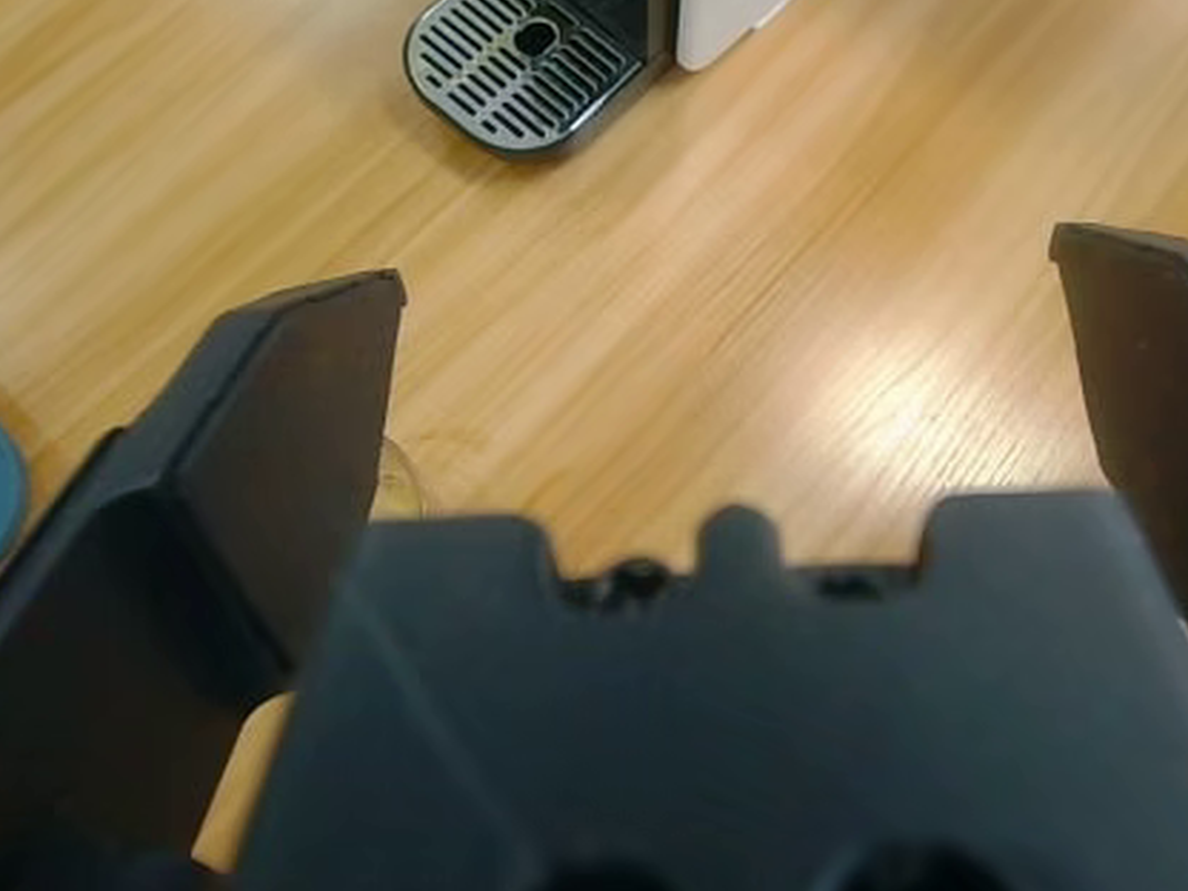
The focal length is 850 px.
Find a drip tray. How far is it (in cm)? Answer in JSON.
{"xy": [506, 64], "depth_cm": 35.4}
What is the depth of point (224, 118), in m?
0.361
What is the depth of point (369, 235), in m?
0.353
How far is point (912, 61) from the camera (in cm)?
40.6
